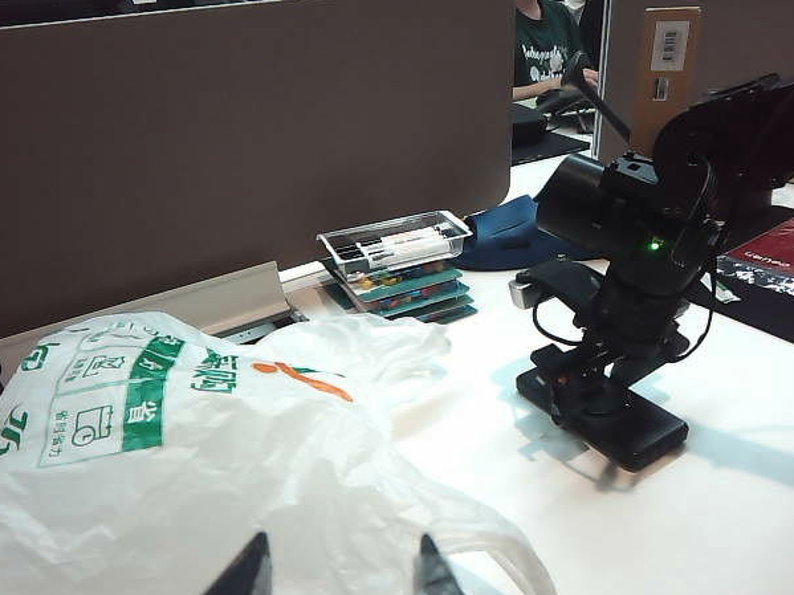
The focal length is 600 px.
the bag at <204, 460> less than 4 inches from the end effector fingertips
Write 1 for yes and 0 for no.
0

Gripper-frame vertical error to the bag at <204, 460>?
down 6.0 inches

